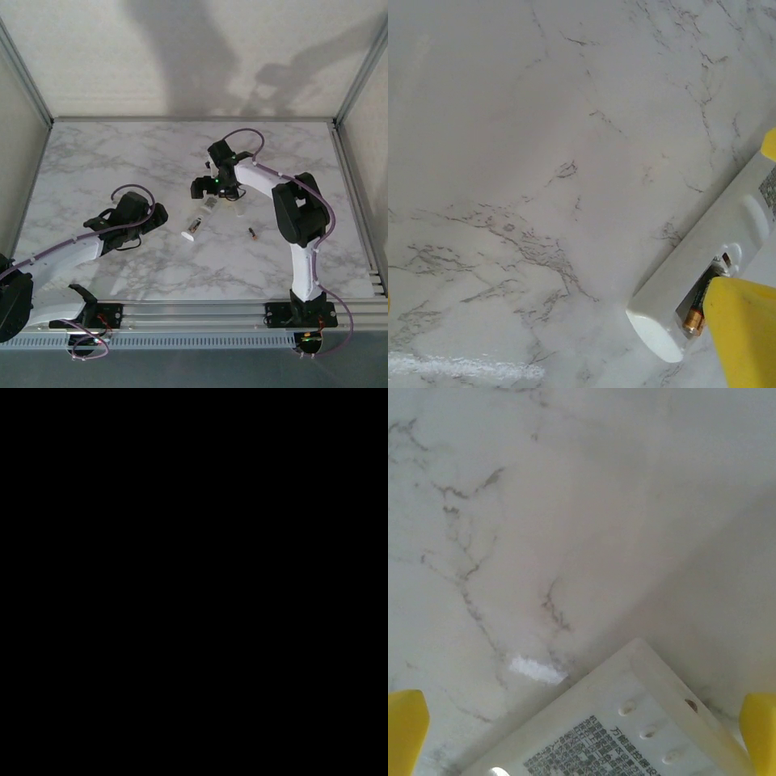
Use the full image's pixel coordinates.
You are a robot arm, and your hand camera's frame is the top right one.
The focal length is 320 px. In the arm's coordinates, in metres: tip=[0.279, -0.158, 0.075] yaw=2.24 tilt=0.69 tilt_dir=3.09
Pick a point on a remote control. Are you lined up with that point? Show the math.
Remote control: pixel (706, 251)
Spot straight below the gripper: (482, 250)
Offset right in the image ≈ 0.143 m
Offset up in the image ≈ -0.008 m
Image right, in the arm's axes = (cos(yaw), sin(yaw)) = (cos(2.24), sin(2.24)) = (-0.620, 0.784)
Image up, in the arm's axes = (-sin(yaw), cos(yaw)) = (-0.784, -0.620)
Move = offset right · image right + offset up · image up = 0.143 · (-0.620, 0.784) + (-0.008) · (-0.784, -0.620) = (-0.082, 0.117) m
New position = tip + move = (0.279, -0.158) + (-0.082, 0.117) = (0.197, -0.041) m
Length of the move = √((-0.082)² + 0.117²) = 0.143 m
Lined up (within 0.02 m)? 0.143 ≥ 0.02, so no
